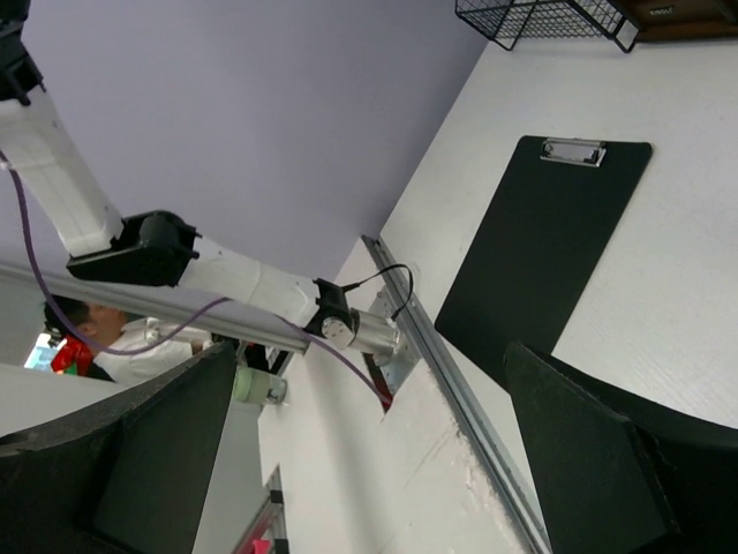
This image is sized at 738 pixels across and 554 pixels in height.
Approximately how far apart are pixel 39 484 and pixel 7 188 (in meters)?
0.932

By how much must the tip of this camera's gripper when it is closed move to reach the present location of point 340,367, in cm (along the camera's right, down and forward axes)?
(-6.7, 15.2, 76.6)

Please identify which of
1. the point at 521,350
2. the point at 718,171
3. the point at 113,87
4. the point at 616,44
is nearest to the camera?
the point at 521,350

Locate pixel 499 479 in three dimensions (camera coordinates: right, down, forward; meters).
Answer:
(0.140, 0.222, 0.503)

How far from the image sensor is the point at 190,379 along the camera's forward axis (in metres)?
0.113

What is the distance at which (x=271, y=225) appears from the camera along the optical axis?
92.8 centimetres

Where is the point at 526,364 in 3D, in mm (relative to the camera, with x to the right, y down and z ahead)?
(43, 24, 128)

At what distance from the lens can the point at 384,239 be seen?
0.921 meters

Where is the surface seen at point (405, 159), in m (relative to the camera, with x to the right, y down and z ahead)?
(0.062, -0.244, 0.920)

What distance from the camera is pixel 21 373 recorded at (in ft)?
8.783

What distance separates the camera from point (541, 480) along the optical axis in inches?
4.62

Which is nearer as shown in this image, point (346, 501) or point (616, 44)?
point (616, 44)

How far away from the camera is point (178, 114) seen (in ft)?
2.525

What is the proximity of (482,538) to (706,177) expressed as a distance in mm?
428

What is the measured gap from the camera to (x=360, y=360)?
0.849m

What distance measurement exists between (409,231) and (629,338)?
18.82 inches

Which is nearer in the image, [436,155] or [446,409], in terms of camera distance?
[446,409]

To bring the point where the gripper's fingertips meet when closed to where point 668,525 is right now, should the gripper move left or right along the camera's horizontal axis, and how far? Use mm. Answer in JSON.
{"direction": "right", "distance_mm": 46}

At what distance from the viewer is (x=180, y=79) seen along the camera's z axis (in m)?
0.740

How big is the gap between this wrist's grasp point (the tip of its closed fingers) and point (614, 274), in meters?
0.395

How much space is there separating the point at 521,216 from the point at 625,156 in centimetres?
14.6

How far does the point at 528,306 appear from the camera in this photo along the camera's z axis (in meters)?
0.543

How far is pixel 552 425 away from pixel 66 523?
3.90 inches

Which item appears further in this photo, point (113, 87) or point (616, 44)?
point (113, 87)

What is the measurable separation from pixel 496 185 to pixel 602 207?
193mm

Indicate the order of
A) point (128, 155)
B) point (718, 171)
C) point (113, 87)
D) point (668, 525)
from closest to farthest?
point (668, 525)
point (718, 171)
point (113, 87)
point (128, 155)

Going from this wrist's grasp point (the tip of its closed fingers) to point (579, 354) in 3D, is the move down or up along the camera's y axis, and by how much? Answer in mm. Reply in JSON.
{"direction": "down", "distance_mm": 53}
